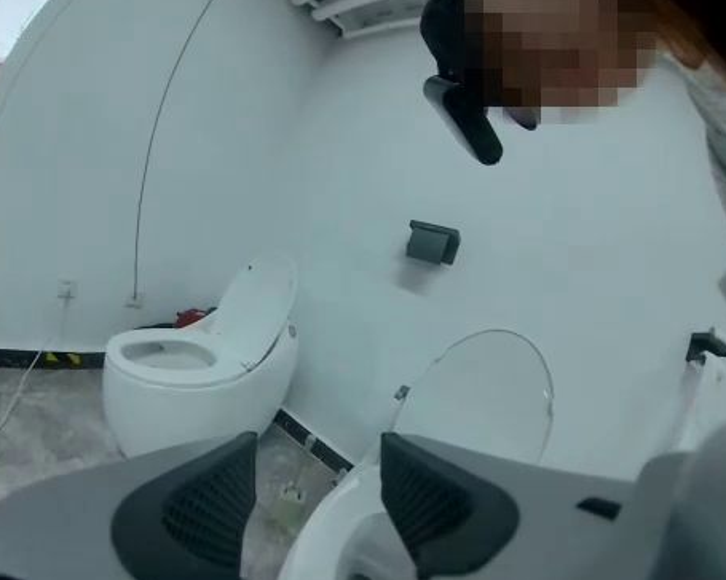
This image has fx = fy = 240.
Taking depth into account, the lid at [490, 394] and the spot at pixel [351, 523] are 40.9 centimeters apart.
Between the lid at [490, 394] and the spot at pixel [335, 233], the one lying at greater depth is the spot at pixel [335, 233].
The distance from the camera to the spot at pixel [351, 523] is 31.5 centimeters.
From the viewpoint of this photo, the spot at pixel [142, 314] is 90.7 centimeters away.
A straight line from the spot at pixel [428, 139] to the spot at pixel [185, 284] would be 140.0 centimeters long.
